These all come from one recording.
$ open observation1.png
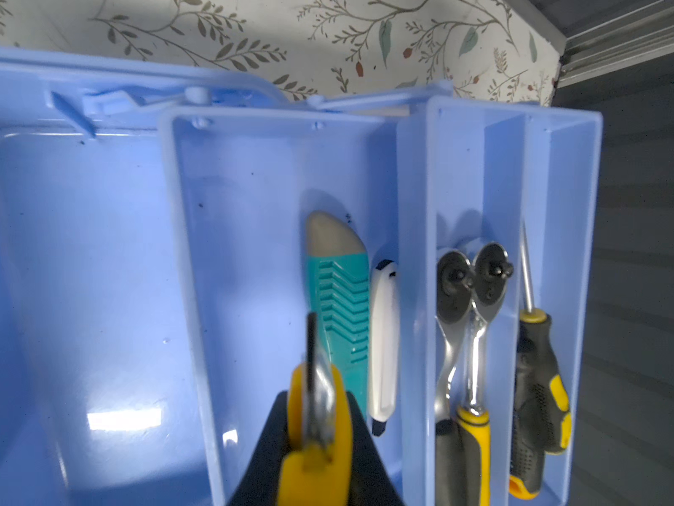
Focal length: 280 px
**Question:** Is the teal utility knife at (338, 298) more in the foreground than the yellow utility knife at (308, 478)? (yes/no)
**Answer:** No

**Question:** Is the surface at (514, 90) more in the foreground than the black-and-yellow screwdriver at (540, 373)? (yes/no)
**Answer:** No

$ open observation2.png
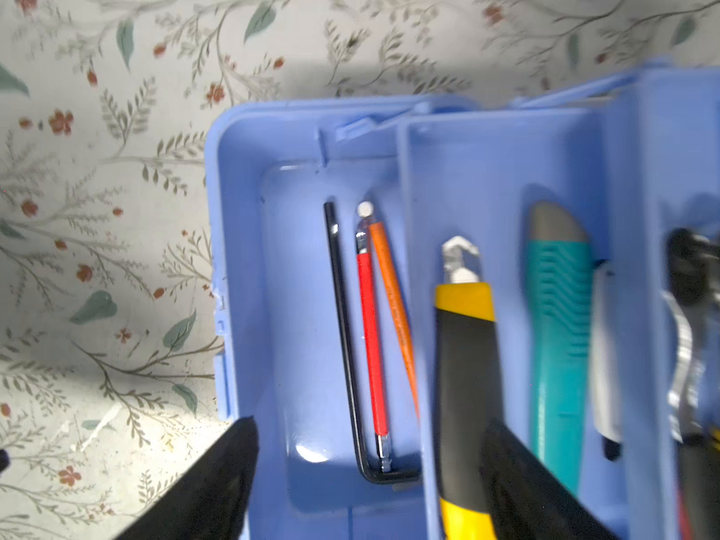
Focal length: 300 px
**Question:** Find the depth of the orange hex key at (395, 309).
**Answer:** The orange hex key at (395, 309) has a depth from the camera of 227mm.

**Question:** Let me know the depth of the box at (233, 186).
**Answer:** Relative to the camera, the box at (233, 186) sits at a depth of 174mm.

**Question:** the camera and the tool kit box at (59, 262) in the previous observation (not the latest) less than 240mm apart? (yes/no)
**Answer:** Yes

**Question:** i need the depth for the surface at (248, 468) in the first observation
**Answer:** The distance from the camera to the surface at (248, 468) in the first observation is 63mm.

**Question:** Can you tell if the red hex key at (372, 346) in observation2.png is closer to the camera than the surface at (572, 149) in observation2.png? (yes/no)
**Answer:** No

